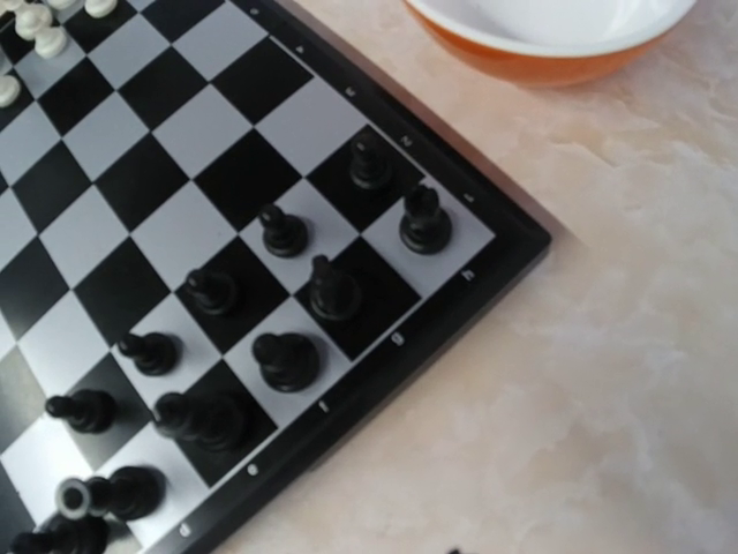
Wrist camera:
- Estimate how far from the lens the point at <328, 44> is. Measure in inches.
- 9.1 inches.
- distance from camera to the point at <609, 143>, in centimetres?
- 21.7 centimetres.
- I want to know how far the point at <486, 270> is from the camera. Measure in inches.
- 7.6 inches.
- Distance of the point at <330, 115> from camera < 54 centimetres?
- Yes.
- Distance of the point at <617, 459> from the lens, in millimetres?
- 184 millimetres.
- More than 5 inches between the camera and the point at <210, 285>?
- Yes.
